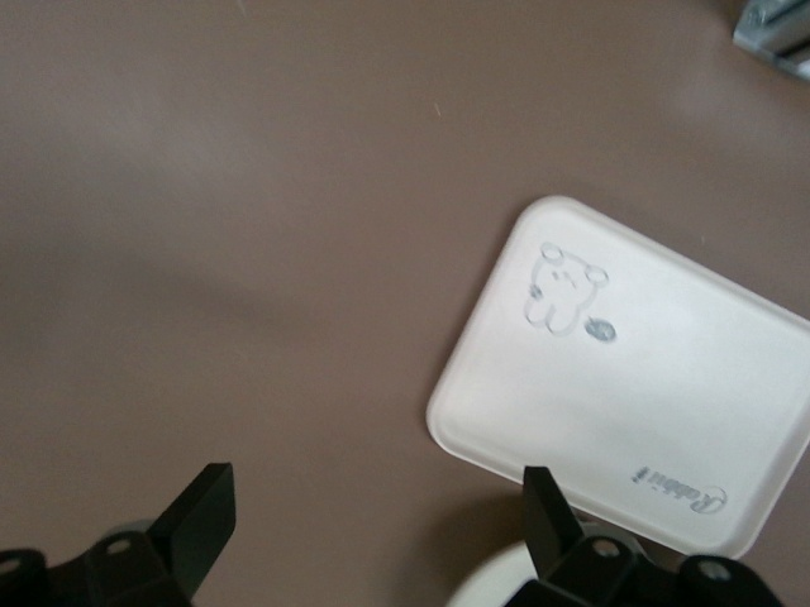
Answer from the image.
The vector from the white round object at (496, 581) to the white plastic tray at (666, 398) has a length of 210 millimetres.
